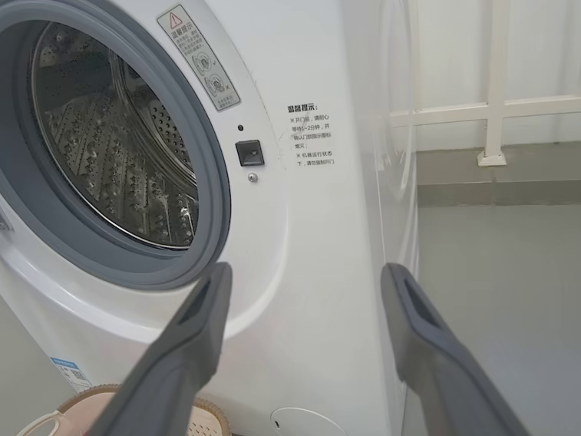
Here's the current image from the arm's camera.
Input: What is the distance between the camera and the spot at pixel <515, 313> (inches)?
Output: 25.6 in.
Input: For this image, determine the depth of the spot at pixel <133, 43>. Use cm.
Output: 28.2 cm.
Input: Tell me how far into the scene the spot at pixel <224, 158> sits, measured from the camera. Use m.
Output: 0.315 m.
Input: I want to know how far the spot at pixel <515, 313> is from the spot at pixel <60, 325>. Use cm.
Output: 72.7 cm.
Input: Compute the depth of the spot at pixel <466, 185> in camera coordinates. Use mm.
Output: 902 mm.
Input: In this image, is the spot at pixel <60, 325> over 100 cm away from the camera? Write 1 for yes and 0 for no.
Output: 0
